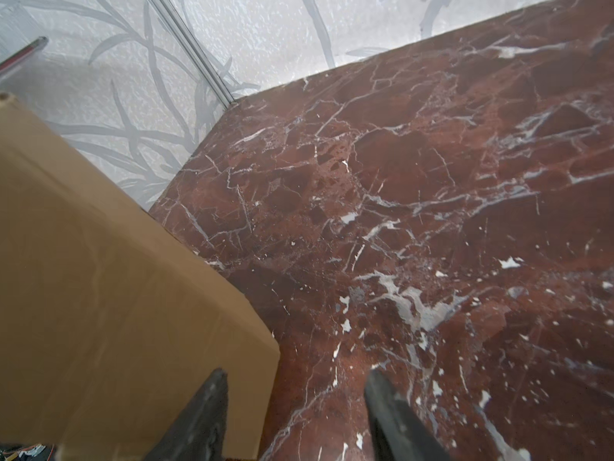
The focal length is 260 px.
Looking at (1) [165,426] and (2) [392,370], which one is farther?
(2) [392,370]

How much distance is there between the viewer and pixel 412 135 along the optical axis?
35.1cm

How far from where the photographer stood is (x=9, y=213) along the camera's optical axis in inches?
3.10

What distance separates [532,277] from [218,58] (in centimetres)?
84.8

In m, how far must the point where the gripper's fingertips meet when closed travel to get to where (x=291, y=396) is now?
0.17

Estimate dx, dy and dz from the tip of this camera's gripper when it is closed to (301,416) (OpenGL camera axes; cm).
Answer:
(0.1, -9.9, -12.9)

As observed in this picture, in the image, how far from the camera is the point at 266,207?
16.16 inches

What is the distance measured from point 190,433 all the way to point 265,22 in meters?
0.74

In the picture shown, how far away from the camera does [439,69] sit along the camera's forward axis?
0.40 meters

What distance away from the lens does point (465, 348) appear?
0.20 metres

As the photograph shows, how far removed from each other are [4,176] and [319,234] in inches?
10.82

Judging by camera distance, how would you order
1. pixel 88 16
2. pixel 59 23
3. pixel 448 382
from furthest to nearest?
pixel 88 16 → pixel 59 23 → pixel 448 382

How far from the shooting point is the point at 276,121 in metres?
0.57

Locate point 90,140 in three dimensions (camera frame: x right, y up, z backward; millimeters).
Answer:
(-517, 201, -591)

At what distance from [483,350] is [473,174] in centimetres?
16.5

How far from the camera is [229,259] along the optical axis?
1.254 ft

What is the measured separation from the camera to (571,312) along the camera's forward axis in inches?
7.35

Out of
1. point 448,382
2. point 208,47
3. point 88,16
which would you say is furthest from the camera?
point 208,47

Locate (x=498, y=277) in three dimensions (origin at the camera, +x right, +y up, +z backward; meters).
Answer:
(0.153, -0.036, -0.217)

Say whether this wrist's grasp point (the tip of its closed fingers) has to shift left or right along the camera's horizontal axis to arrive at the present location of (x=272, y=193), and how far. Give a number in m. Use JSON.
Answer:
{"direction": "left", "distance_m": 0.052}

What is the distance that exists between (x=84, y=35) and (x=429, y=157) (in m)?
0.77

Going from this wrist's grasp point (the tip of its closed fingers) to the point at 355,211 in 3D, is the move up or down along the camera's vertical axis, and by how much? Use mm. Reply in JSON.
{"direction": "up", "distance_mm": 73}

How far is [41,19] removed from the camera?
0.51 metres

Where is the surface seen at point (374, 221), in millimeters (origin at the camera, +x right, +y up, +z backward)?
(76, 9, -301)

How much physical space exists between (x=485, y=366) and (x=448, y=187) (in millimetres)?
164

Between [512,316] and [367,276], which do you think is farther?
[367,276]

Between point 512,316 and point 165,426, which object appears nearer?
point 165,426
